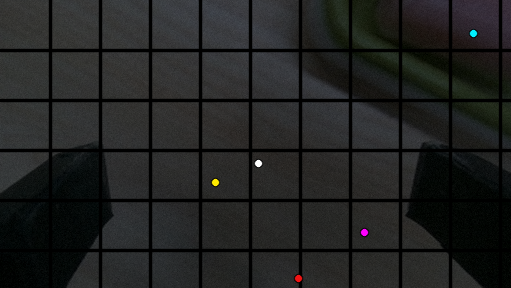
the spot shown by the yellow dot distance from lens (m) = 0.152
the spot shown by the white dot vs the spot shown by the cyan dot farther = spot shown by the white dot
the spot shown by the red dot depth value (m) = 0.161
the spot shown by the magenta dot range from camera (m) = 0.160
